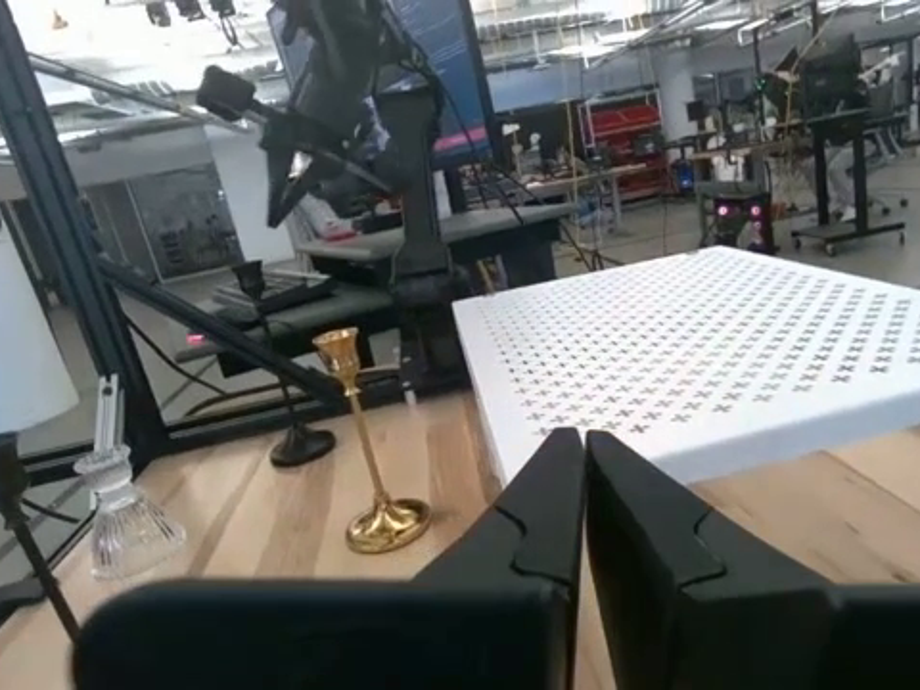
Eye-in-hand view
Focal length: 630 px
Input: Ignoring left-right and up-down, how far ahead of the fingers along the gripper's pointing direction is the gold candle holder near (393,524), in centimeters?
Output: 30 centimeters
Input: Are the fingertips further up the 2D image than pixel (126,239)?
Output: no
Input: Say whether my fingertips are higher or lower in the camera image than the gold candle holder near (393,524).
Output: higher
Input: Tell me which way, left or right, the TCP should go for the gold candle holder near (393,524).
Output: left
